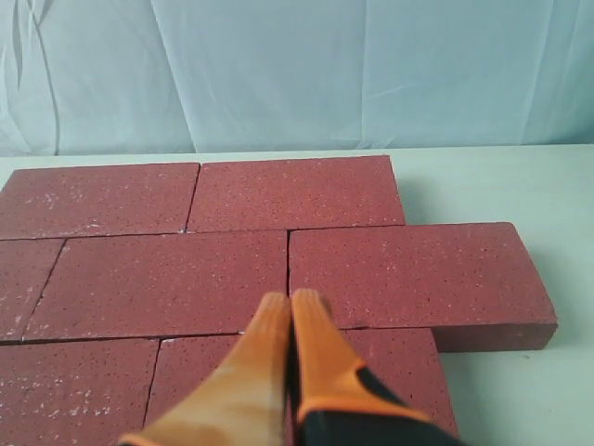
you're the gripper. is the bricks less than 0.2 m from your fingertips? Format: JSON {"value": false}
